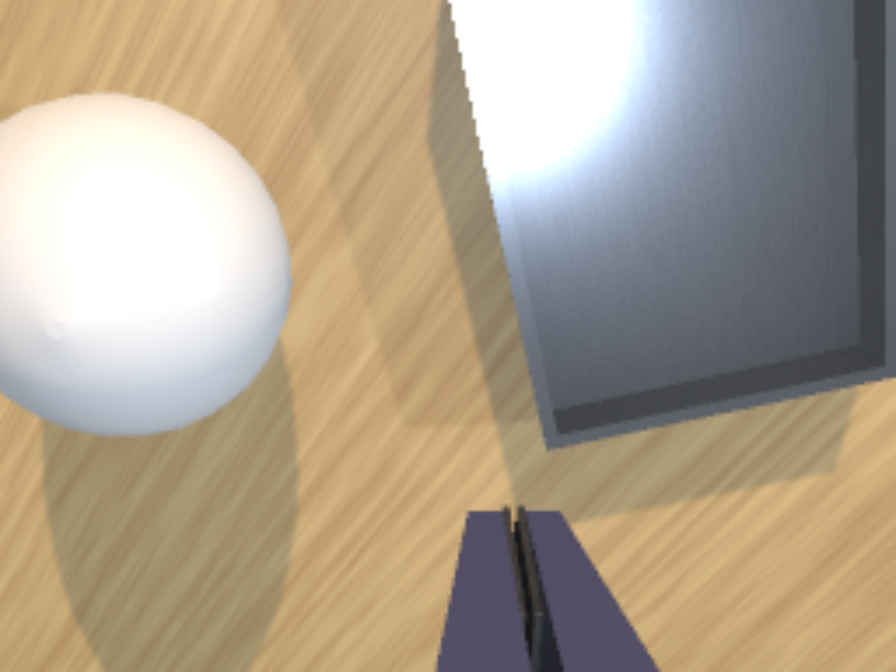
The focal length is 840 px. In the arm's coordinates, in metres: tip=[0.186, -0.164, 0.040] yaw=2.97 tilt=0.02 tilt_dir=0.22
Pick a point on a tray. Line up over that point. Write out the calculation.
Tray: at (698, 145)
Spot straight below the gripper: (478, 268)
Offset right in the picture ≈ 0.051 m
Offset up in the picture ≈ 0.031 m
Picture right, in the arm's axes = (cos(yaw), sin(yaw)) = (cos(2.97), sin(2.97)) = (-0.985, 0.171)
Picture up, in the arm's axes = (-sin(yaw), cos(yaw)) = (-0.171, -0.985)
Move = offset right × picture right + offset up × picture up = 0.051 × (-0.985, 0.171) + 0.031 × (-0.171, -0.985) = (-0.056, -0.022) m
Target = tip + move = (0.186, -0.164) + (-0.056, -0.022) = (0.130, -0.186) m
Length of the move = √((-0.056)² + (-0.022)²) = 0.060 m
Already lined up (within 0.02 m)? 0.060 ≥ 0.02, so no
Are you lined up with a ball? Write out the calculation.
Ball: at (110, 264)
Spot straight below the gripper: (478, 268)
Offset right in the picture ≈ -0.068 m
Offset up in the picture ≈ 0.020 m
Picture right, in the arm's axes = (cos(yaw), sin(yaw)) = (cos(2.97), sin(2.97)) = (-0.985, 0.171)
Picture up, in the arm's axes = (-sin(yaw), cos(yaw)) = (-0.171, -0.985)
Move = offset right × picture right + offset up × picture up = -0.068 × (-0.985, 0.171) + 0.020 × (-0.171, -0.985) = (0.064, -0.031) m
Target = tip + move = (0.186, -0.164) + (0.064, -0.031) = (0.250, -0.195) m
Length of the move = √(0.064² + (-0.031)²) = 0.071 m
Lined up (within 0.02 m)? 0.071 ≥ 0.02, so no
